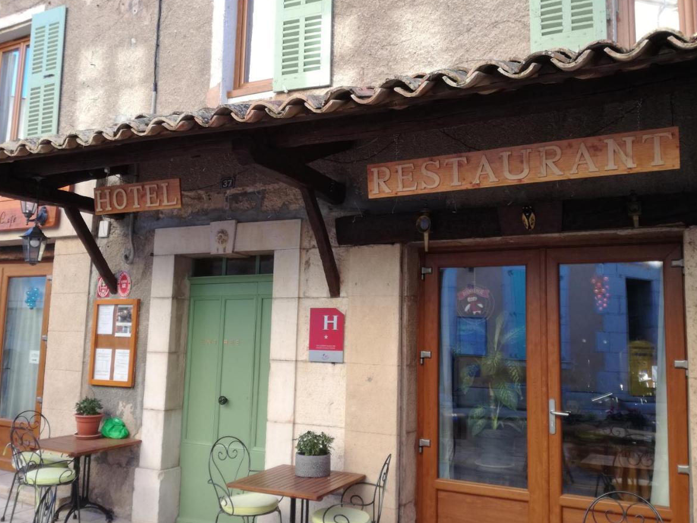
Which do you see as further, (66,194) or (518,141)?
(66,194)

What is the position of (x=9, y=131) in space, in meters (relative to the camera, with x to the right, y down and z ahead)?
(-3.95, -1.52, 7.27)

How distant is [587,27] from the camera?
14.1 ft

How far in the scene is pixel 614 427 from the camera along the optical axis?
13.3 feet

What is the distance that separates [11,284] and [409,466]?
5185mm

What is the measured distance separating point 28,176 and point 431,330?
3391 millimetres

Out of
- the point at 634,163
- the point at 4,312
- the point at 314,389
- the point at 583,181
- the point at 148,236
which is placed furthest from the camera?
the point at 4,312

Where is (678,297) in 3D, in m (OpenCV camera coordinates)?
(2.07, 0.23, 3.89)

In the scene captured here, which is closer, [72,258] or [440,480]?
[440,480]

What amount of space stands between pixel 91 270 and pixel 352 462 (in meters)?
3.25

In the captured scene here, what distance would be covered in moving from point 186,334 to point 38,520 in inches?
76.0

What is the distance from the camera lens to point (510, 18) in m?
4.50

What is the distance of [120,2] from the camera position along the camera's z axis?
6386 mm

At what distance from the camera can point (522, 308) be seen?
14.4 ft

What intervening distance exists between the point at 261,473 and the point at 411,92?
9.22ft

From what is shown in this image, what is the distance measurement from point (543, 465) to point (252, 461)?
92.5 inches

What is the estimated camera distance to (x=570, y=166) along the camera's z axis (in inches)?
133

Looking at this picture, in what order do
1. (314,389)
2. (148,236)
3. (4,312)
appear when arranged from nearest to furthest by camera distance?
1. (314,389)
2. (148,236)
3. (4,312)

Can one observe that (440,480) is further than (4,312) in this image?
No

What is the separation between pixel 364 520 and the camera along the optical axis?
4.08 m

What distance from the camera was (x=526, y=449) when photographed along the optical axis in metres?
4.27

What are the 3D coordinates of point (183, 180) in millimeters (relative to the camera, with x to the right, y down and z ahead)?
(-1490, -726, 5626)

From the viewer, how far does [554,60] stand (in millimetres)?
2695
